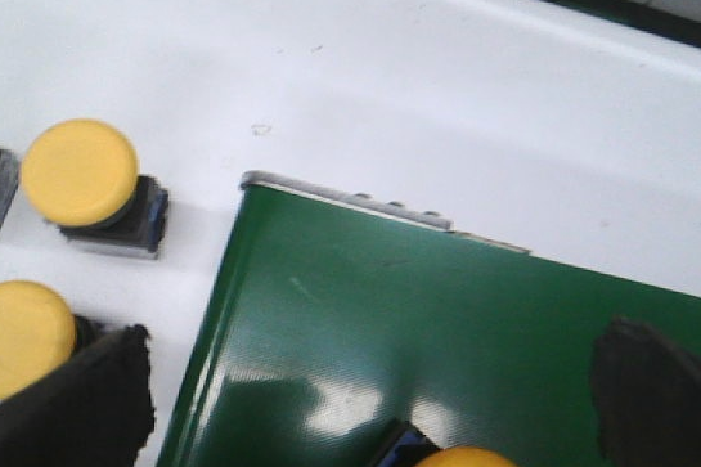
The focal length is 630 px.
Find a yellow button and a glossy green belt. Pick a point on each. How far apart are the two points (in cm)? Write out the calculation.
Yellow button: at (79, 174), depth ≈ 21.7 cm
Glossy green belt: at (355, 319), depth ≈ 22.3 cm
Difference in the image plane ≈ 10.7 cm
Depth difference = 22.3 - 21.7 = 0.6 cm
Straight-line distance = sqrt(difference in the image plane^2 + depth difference^2) = sqrt(10.7^2 + 0.6^2) = 10.7 cm
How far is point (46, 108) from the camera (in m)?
0.296
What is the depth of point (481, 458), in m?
0.159
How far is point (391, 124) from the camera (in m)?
0.318
